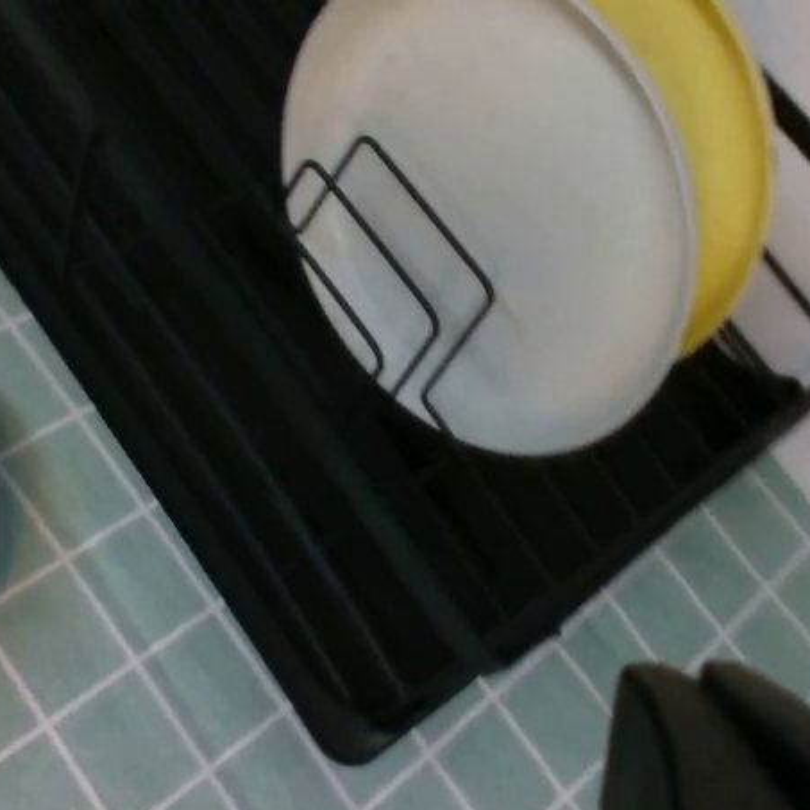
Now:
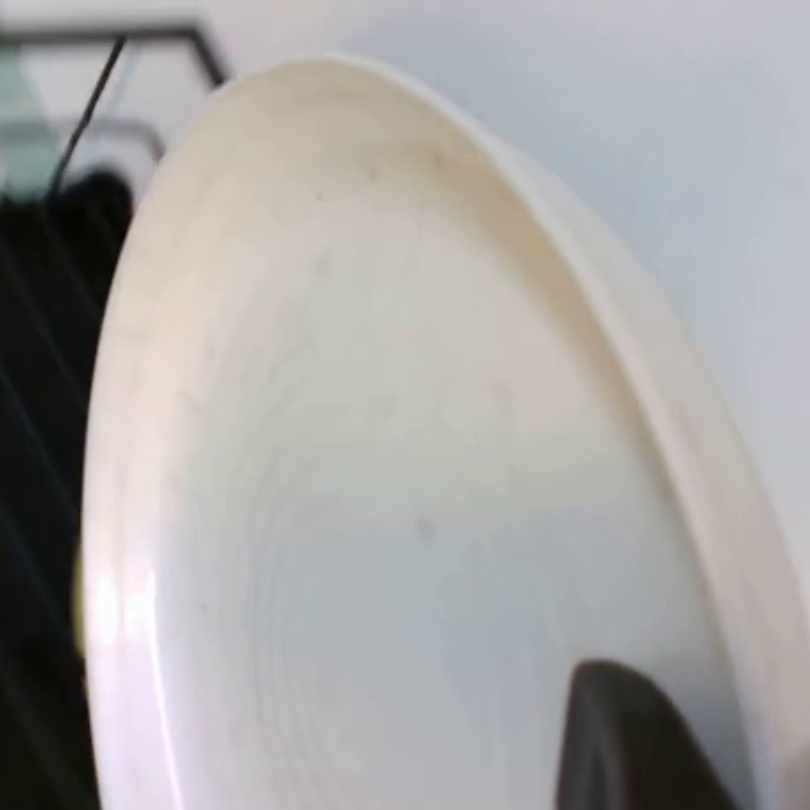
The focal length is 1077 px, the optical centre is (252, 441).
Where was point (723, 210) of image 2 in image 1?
out of view
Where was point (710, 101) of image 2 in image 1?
out of view
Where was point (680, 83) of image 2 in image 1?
out of view
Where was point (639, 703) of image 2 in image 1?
on the gripper
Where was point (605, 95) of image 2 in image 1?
out of view
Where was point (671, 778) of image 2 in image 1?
on the gripper
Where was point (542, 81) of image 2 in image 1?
out of view
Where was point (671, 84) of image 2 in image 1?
out of view
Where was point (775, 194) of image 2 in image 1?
out of view
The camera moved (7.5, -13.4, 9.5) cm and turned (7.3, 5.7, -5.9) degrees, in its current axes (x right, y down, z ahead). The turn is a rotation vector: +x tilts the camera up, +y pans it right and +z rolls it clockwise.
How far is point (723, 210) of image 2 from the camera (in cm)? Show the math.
Match in image 1: out of view, so can't triangulate
Depth ≈ 29.6 cm
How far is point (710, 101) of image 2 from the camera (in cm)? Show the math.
Match in image 1: out of view, so can't triangulate
Depth ≈ 29.5 cm
